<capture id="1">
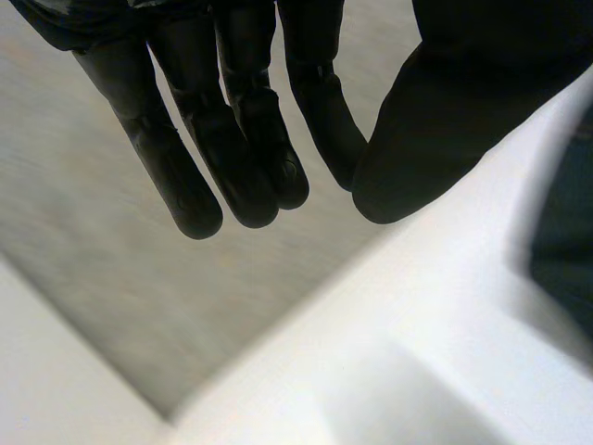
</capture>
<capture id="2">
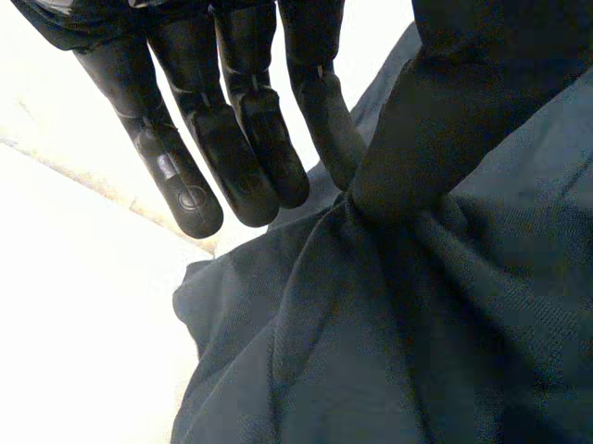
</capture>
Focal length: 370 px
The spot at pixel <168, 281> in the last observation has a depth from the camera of 18.8 inches.
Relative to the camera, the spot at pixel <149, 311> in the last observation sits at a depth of 17.4 inches.
